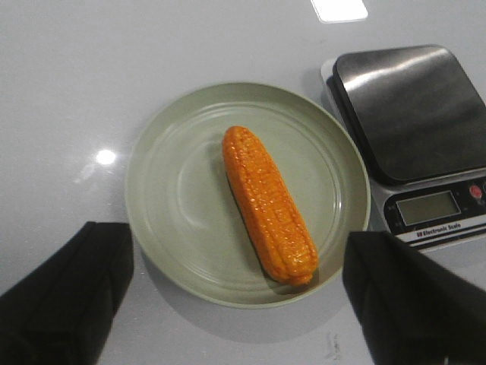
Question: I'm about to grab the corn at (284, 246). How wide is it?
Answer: ~1.5 inches

